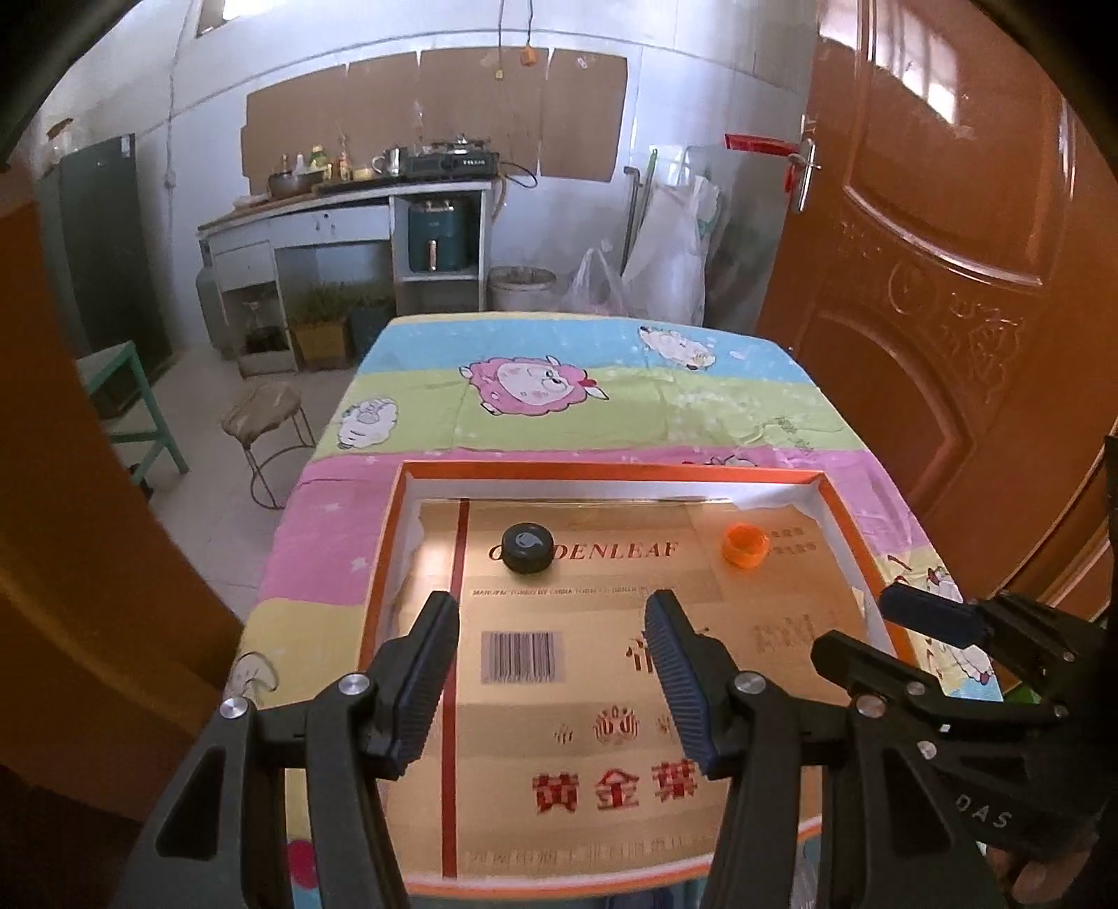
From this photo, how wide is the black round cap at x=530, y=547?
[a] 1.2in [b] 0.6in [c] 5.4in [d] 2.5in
a

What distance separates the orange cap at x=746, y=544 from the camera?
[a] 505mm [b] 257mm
b

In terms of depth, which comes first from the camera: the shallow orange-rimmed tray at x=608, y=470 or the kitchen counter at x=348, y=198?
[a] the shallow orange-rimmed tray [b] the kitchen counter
a

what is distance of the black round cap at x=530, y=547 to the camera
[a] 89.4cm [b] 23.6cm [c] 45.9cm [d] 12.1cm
b

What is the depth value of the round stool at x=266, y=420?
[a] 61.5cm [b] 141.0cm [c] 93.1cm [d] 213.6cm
c

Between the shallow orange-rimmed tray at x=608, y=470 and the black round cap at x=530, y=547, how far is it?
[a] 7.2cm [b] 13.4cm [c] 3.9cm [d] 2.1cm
a

